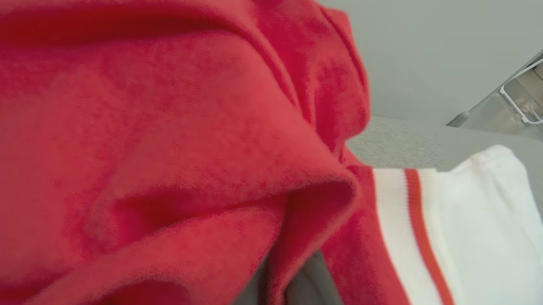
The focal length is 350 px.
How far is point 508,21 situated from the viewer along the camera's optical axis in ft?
2.396

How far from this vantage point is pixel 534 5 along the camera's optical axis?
0.722 meters

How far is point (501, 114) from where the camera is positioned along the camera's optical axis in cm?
245.3

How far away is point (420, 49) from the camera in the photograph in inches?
27.71

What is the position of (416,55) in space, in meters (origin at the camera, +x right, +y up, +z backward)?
(0.285, 0.190, -0.710)

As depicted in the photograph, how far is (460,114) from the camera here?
1.004m

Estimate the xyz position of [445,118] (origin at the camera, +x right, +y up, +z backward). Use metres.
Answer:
(0.485, 0.092, -0.995)

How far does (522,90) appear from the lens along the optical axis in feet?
9.895

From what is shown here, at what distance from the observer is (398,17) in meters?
0.609

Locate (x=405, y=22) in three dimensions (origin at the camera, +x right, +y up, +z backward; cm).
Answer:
(23.2, 22.4, -62.5)

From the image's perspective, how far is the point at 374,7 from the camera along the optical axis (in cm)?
57.1

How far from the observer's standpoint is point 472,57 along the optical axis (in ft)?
2.598
